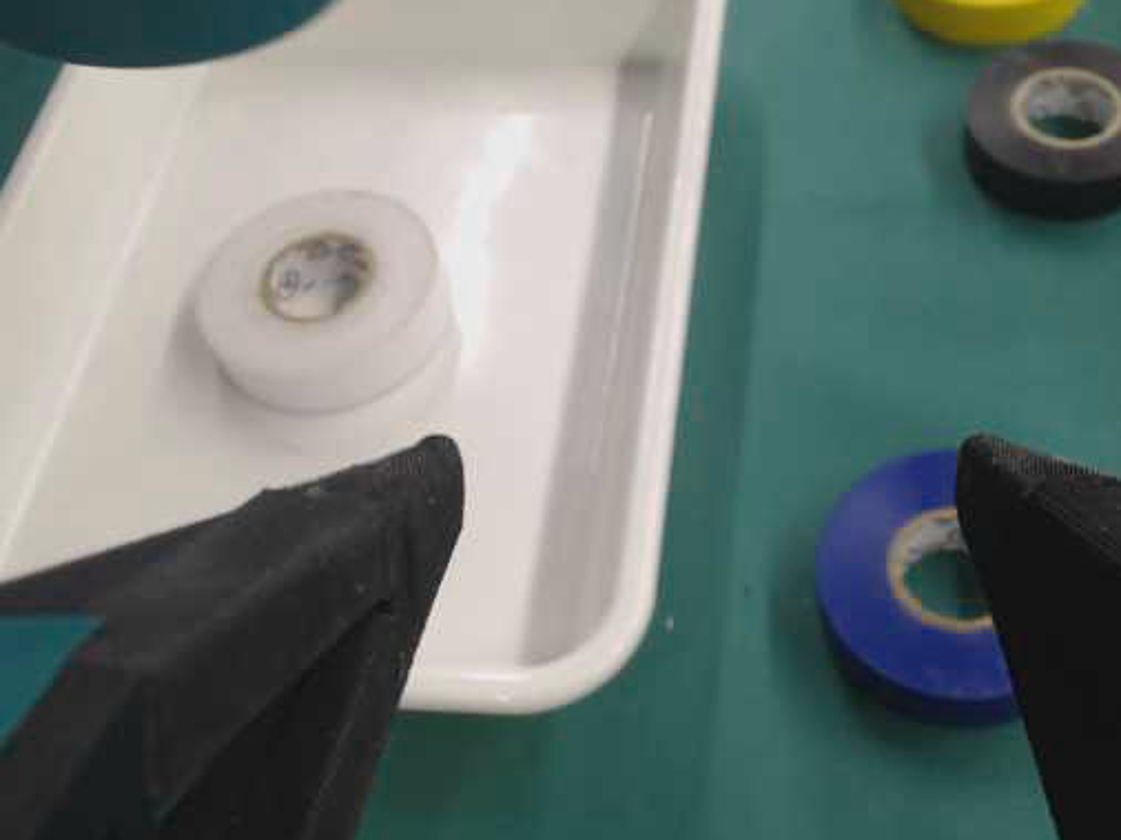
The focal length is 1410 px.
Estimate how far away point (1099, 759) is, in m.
0.131
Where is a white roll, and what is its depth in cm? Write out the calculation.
Pixel: (322, 295)
Opposite edges: (216, 356), (434, 247)
Size in the image = sqrt((434 - 216)**2 + (356 - 247)**2) = 244 px
Real size ~ 7.5 cm
Depth = focal length * real size / size in the image = 1410 * 7.5 / 244 = 43.3 cm
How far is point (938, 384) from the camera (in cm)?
43.0
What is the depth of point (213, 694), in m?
0.099
